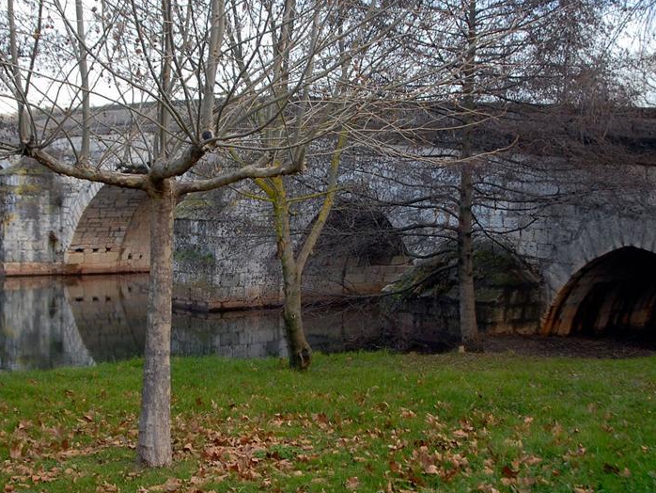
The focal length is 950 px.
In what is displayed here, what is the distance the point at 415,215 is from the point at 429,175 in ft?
7.18

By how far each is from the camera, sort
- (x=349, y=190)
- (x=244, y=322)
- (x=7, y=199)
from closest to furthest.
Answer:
1. (x=349, y=190)
2. (x=244, y=322)
3. (x=7, y=199)

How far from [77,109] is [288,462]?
8.12ft

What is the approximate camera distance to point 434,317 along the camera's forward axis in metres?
13.2

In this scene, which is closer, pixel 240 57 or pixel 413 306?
pixel 240 57

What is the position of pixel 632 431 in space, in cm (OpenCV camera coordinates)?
(179, 108, 568)

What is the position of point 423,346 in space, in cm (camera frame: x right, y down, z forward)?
(129, 136, 1300)

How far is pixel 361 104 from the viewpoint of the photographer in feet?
19.1

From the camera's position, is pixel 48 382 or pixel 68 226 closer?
pixel 48 382

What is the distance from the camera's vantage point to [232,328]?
60.7ft

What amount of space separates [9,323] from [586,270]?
1181 cm

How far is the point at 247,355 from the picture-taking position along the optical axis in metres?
15.2

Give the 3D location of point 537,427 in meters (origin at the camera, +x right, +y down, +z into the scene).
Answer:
(1.34, 1.16, 6.19)

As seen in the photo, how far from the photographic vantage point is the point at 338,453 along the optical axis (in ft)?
19.4

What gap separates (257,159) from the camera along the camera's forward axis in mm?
7350

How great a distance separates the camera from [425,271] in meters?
13.0

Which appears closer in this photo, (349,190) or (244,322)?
(349,190)

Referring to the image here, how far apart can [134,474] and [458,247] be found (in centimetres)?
746

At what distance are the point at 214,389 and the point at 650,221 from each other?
19.8 ft

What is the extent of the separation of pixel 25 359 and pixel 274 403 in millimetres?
8356

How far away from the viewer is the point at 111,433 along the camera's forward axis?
22.7ft

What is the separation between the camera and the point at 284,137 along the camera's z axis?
567 centimetres

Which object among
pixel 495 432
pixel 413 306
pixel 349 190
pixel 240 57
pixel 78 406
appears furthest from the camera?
pixel 413 306
